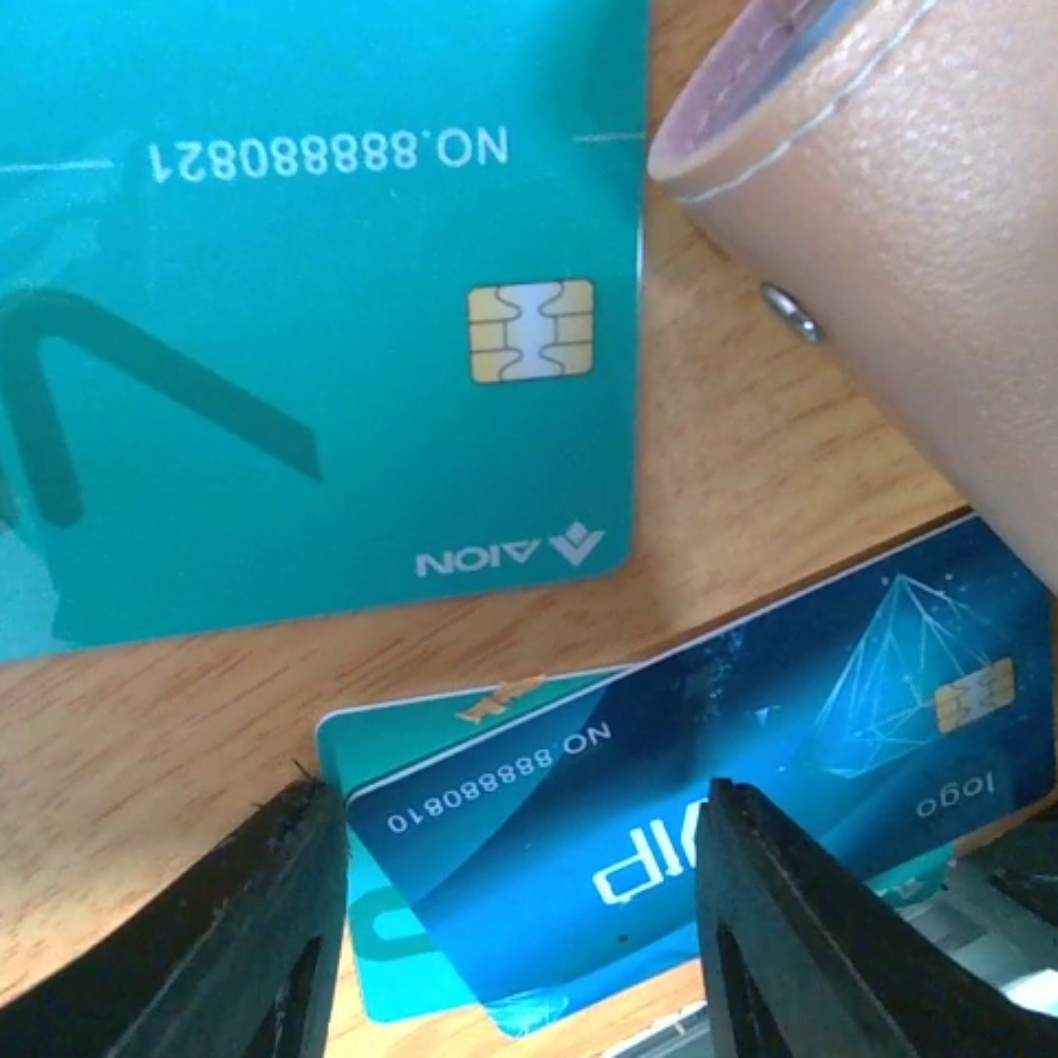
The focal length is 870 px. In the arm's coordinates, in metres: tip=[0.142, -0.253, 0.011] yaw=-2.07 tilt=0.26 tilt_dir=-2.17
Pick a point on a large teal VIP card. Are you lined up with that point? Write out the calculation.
Large teal VIP card: pixel (230, 309)
Going straight down, the gripper lands at: (511, 799)
Offset right in the image ≈ -0.024 m
Offset up in the image ≈ 0.058 m
Image right, in the arm's axes = (cos(yaw), sin(yaw)) = (cos(-2.07), sin(-2.07)) = (-0.479, -0.878)
Image up, in the arm's axes = (-sin(yaw), cos(yaw)) = (0.878, -0.479)
Move = offset right × image right + offset up × image up = -0.024 × (-0.479, -0.878) + 0.058 × (0.878, -0.479) = (0.062, -0.007) m
Target = tip + move = (0.142, -0.253) + (0.062, -0.007) = (0.204, -0.260) m
Distance to move = √(0.062² + (-0.007)²) = 0.062 m
Lined up (within 0.02 m)? 0.062 ≥ 0.02, so no
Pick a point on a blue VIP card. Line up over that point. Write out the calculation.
Blue VIP card: pixel (882, 699)
Going straight down, the gripper lands at: (511, 799)
Offset right in the image ≈ 0.047 m
Offset up in the image ≈ 0.006 m
Image right, in the arm's axes = (cos(yaw), sin(yaw)) = (cos(-2.07), sin(-2.07)) = (-0.479, -0.878)
Image up, in the arm's axes = (-sin(yaw), cos(yaw)) = (0.878, -0.479)
Move = offset right × image right + offset up × image up = 0.047 × (-0.479, -0.878) + 0.006 × (0.878, -0.479) = (-0.017, -0.044) m
Target = tip + move = (0.142, -0.253) + (-0.017, -0.044) = (0.125, -0.297) m
Distance to move = √((-0.017)² + (-0.044)²) = 0.047 m
Lined up to begin with (within 0.02 m)? 0.047 ≥ 0.02, so no
